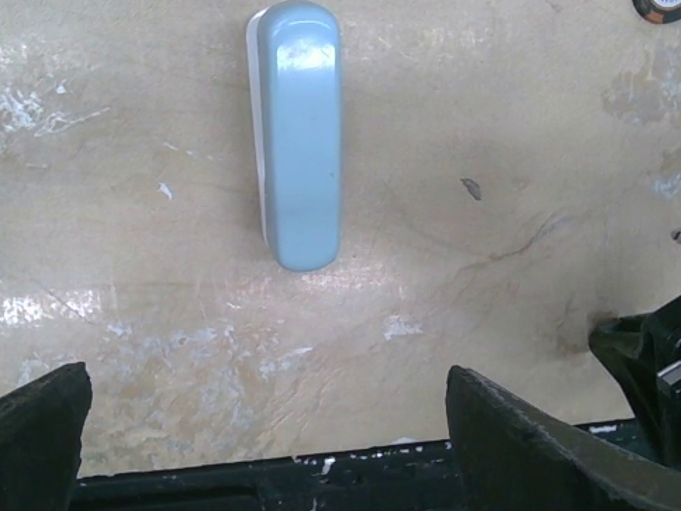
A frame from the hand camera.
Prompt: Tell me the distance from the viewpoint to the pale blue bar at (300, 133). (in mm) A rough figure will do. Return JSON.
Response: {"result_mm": 226}

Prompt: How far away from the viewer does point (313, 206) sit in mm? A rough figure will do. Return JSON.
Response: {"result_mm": 242}

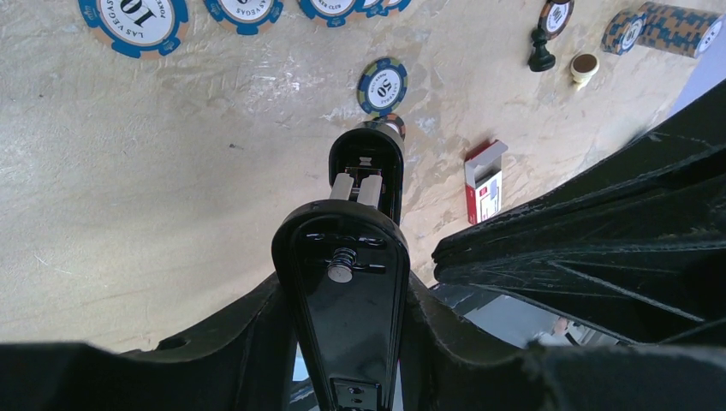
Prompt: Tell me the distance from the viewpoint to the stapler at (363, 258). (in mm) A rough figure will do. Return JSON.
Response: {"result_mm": 99}

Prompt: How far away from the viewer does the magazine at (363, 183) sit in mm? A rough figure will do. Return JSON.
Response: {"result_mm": 119}

